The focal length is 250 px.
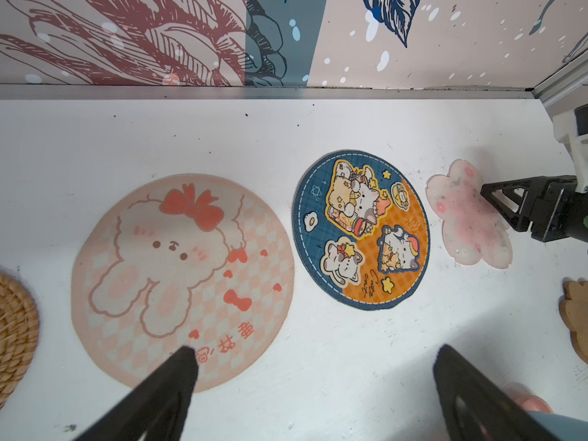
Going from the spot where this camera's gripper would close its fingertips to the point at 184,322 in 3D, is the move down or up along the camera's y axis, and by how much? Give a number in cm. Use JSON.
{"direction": "down", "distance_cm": 3.2}

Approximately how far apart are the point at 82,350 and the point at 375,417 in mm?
253

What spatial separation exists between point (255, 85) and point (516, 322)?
1.484ft

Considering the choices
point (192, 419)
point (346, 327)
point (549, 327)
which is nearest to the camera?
point (192, 419)

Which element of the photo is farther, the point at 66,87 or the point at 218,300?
the point at 66,87

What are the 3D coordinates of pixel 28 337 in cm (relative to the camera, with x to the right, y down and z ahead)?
(-18.7, 7.8, 19.4)

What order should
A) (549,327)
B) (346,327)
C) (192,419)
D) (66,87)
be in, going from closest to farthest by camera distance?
(192,419) → (346,327) → (66,87) → (549,327)

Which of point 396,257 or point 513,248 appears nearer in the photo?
point 396,257

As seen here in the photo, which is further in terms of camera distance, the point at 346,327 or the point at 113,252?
the point at 346,327

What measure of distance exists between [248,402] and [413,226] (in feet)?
0.819

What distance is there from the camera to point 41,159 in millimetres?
231

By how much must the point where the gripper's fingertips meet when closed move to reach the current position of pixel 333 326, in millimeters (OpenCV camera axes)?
(33, 52, 153)

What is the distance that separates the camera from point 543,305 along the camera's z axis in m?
0.324

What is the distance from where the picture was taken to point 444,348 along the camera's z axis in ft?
0.288

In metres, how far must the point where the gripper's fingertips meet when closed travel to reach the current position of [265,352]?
0.151

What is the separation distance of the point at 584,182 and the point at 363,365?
30.5 cm

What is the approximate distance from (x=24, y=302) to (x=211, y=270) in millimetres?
127

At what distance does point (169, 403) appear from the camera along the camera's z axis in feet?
0.274

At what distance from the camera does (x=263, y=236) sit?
0.839ft

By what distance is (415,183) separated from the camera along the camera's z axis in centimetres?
32.8

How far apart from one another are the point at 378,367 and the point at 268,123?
0.911 feet

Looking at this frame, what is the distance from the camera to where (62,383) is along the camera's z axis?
0.194 m

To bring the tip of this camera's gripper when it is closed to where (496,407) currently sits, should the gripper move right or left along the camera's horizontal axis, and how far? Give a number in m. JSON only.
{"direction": "right", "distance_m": 0.045}

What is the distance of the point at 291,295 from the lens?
0.246 metres

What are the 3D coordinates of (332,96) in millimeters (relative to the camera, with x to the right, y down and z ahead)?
(57, -168, 353)

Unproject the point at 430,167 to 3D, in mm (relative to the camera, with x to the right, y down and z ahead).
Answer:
(199, -72, 343)

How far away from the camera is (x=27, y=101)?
9.51 inches
